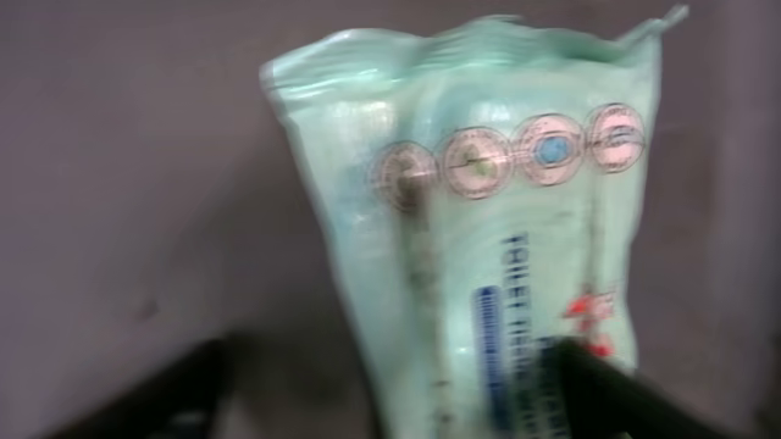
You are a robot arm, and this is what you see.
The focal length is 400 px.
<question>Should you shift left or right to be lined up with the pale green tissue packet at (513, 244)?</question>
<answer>right</answer>
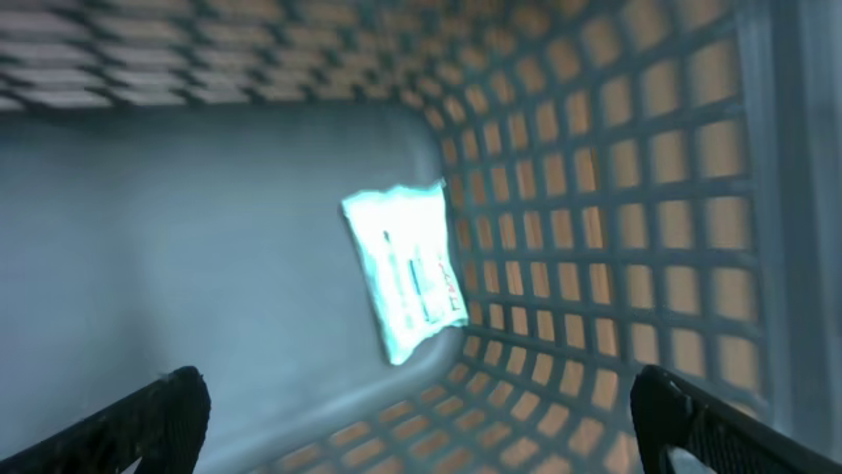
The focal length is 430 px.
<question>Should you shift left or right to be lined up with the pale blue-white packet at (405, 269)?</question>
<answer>left</answer>
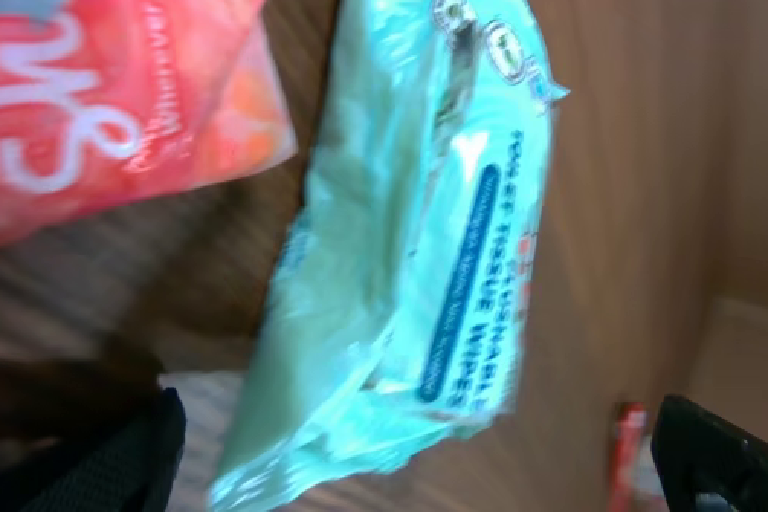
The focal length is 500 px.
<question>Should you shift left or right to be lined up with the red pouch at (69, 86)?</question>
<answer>left</answer>
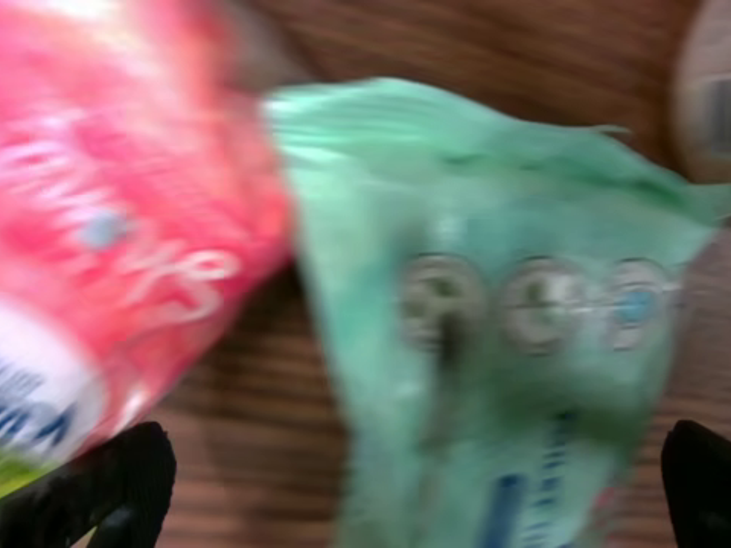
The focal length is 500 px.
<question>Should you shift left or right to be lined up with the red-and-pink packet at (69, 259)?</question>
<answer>left</answer>
